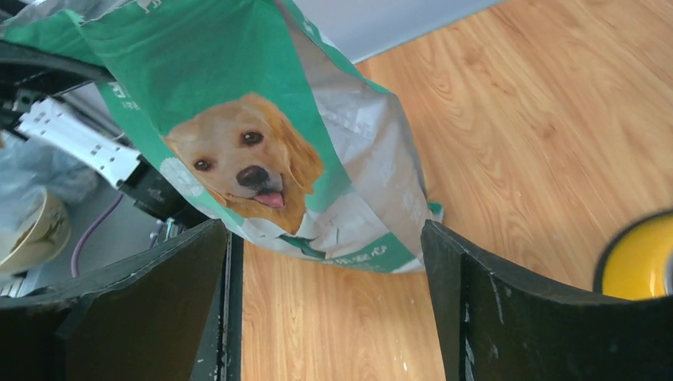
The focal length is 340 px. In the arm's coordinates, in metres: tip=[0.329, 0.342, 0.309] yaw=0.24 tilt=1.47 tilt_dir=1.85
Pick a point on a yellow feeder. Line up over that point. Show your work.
Yellow feeder: pixel (634, 269)
Where the gripper would land: (417, 341)
Gap right in the image ≈ 0.208 m
Gap up in the image ≈ 0.043 m
Image right, in the arm's axes = (cos(yaw), sin(yaw)) = (cos(0.24), sin(0.24)) = (0.971, 0.238)
Image up, in the arm's axes = (-sin(yaw), cos(yaw)) = (-0.238, 0.971)
Move = gap right * image right + gap up * image up = 0.208 * (0.971, 0.238) + 0.043 * (-0.238, 0.971) = (0.192, 0.091) m
Goal = tip + move = (0.329, 0.342) + (0.192, 0.091) = (0.521, 0.433) m
Length of the move = sqrt(0.192^2 + 0.091^2) = 0.212 m
Lined up already (within 0.02 m)? 0.212 >= 0.02, so no
